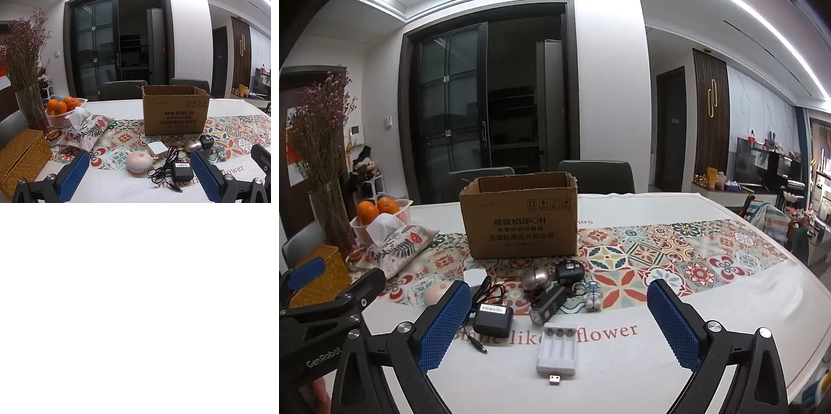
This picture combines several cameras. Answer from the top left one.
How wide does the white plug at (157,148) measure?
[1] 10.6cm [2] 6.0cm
[2]
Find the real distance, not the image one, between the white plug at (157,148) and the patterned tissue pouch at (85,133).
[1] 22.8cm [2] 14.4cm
[1]
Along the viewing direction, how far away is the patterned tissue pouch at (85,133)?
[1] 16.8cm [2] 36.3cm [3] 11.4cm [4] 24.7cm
[2]
